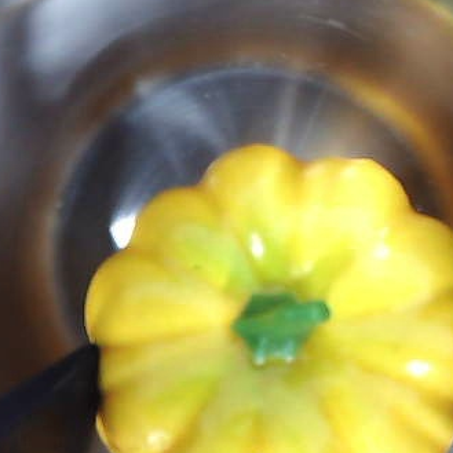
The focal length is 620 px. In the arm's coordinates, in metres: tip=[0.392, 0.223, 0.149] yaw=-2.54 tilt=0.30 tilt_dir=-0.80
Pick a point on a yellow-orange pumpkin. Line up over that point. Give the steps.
Yellow-orange pumpkin: pixel (281, 340)
Where the gripper would land: (290, 363)
Error right in the picture ≈ -0.001 m
Error up in the picture ≈ 0.011 m
Picture right, in the arm's axes = (cos(yaw), sin(yaw)) = (cos(-2.54), sin(-2.54)) = (-0.824, -0.566)
Picture up, in the arm's axes = (-sin(yaw), cos(yaw)) = (0.566, -0.824)
Move = error right × picture right + error up × picture up = -0.001 × (-0.824, -0.566) + 0.011 × (0.566, -0.824) = (0.007, -0.008) m
Target = tip + move = (0.392, 0.223) + (0.007, -0.008) = (0.399, 0.215) m
Length of the move = √(0.007² + (-0.008)²) = 0.011 m
Already lined up (within 0.02 m)? 0.011 < 0.02, so yes
